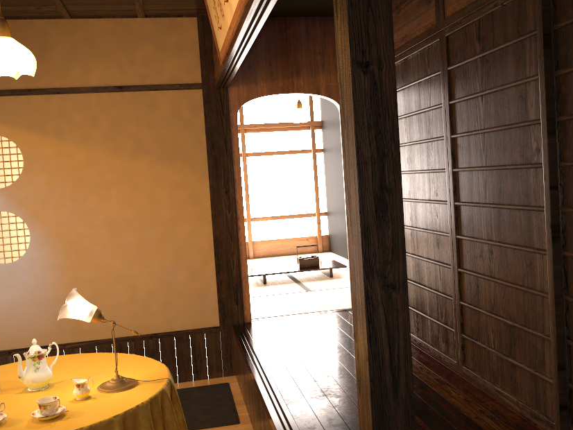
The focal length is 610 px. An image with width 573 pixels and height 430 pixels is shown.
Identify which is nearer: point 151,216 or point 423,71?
point 423,71

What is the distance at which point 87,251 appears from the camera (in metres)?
5.02

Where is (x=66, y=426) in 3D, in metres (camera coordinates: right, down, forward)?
(-0.91, 0.88, 2.57)

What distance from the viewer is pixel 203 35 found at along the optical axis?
16.7ft

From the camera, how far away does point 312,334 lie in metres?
4.75

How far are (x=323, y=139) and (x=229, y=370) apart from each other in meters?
5.10

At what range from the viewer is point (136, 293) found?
16.8 ft

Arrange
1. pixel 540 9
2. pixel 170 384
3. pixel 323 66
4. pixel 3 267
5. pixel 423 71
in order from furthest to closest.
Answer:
pixel 323 66, pixel 3 267, pixel 423 71, pixel 170 384, pixel 540 9

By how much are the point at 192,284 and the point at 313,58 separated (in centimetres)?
219

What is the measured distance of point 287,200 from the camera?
1391cm

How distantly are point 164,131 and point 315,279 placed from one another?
2911mm

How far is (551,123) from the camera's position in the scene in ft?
8.49

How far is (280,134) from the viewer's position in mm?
13890

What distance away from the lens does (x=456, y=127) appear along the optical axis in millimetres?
3442

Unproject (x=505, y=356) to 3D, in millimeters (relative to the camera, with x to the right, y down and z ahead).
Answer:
(1105, 713, 3089)

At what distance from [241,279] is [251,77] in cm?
172

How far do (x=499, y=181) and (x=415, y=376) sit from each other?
130cm

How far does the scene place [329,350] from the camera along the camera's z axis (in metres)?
4.29

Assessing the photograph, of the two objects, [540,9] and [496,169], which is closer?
[540,9]

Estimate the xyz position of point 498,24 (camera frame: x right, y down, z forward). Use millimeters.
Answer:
(1019, -916, 2927)

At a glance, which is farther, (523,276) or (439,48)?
(439,48)

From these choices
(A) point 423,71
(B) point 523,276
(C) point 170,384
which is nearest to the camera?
(B) point 523,276

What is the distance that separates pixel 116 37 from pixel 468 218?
322 cm
